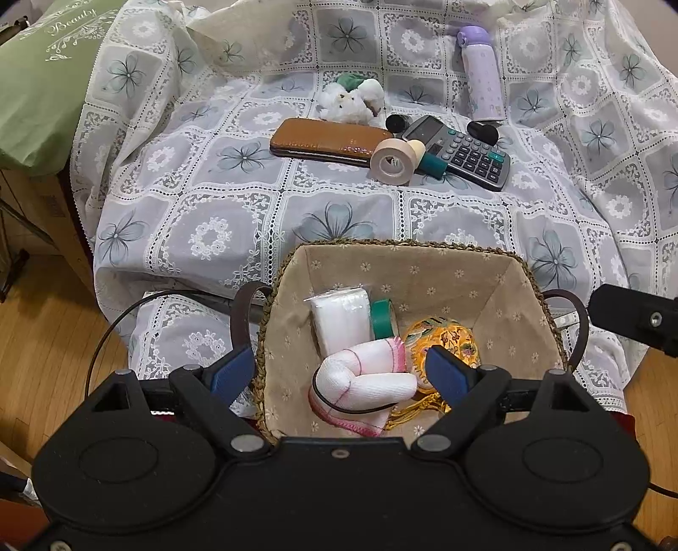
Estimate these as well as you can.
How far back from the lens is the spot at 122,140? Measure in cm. about 34.4 centimeters
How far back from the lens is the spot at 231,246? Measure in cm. about 27.9 centimeters
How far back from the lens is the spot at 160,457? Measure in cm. about 4.9 centimeters
